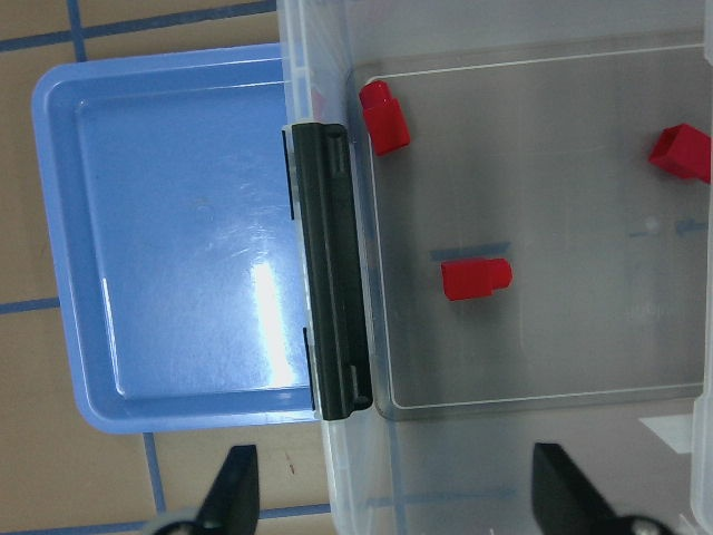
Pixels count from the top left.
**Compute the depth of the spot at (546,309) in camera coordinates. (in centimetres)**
48.0cm

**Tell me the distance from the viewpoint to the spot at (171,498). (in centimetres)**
51.3cm

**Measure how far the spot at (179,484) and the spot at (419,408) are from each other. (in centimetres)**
25.0cm

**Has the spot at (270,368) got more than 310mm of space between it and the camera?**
yes

